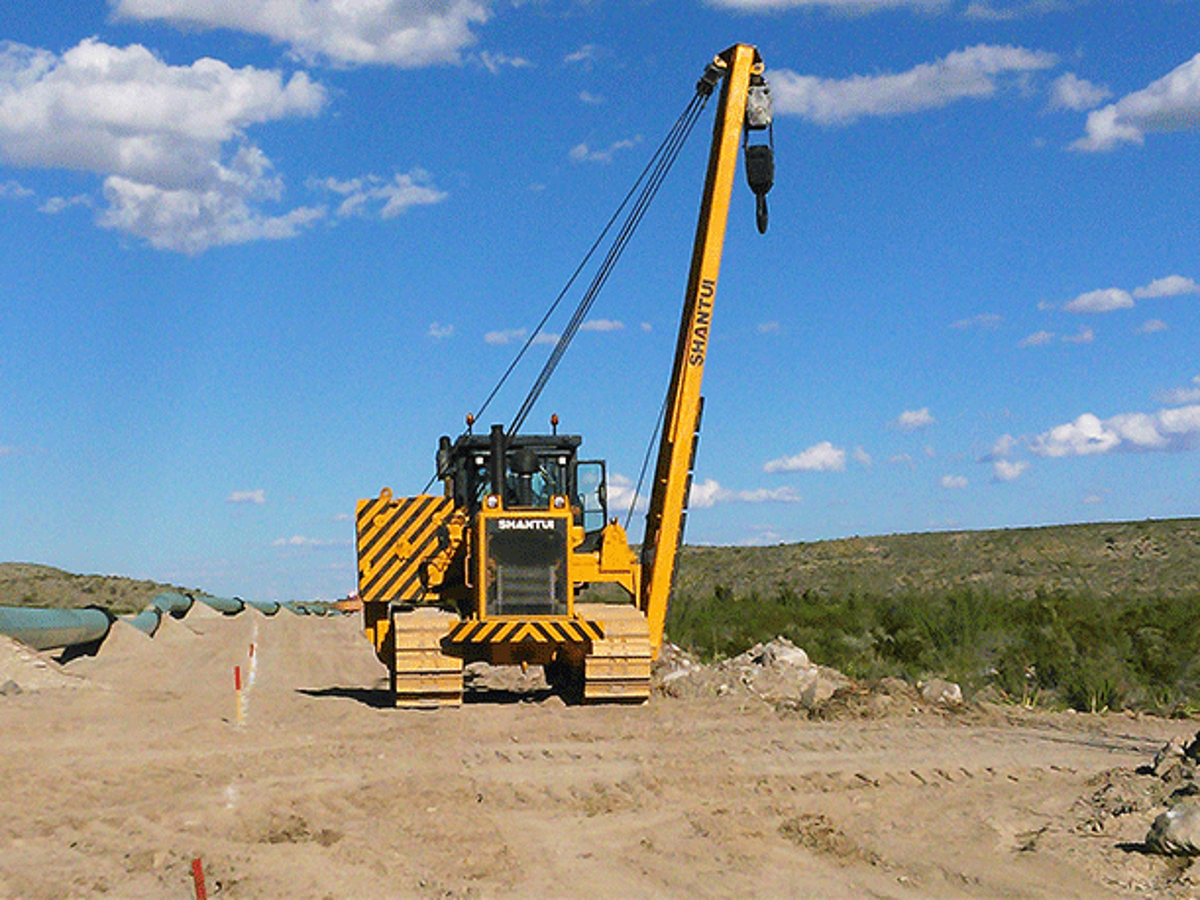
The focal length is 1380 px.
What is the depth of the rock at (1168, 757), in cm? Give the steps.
Edge pixels: (1185, 740), (1153, 773)
Actual size ~ 37.6 cm
Size in pixels = sqrt((1185 - 1153)**2 + (773 - 740)**2) = 46 px
Distance from the camera = focal length * actual size / size in pixels = 1380 * 37.6 / 46 = 1128.0 cm
